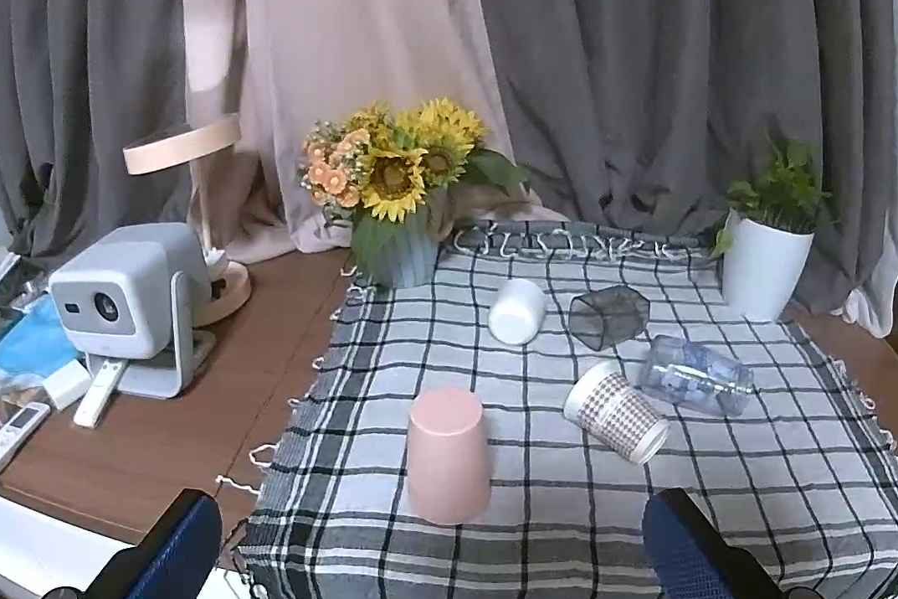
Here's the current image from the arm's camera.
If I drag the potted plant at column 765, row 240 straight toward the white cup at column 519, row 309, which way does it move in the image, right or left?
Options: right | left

left

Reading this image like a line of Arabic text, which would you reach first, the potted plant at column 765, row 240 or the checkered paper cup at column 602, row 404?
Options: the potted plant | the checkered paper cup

the potted plant

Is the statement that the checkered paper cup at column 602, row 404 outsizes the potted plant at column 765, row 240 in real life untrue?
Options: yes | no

yes

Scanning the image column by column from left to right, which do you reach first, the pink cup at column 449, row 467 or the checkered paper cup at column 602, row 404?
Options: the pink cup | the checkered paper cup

the pink cup

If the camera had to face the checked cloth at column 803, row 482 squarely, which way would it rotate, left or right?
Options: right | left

right

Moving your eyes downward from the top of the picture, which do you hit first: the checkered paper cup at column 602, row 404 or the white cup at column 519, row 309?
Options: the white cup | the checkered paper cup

the white cup

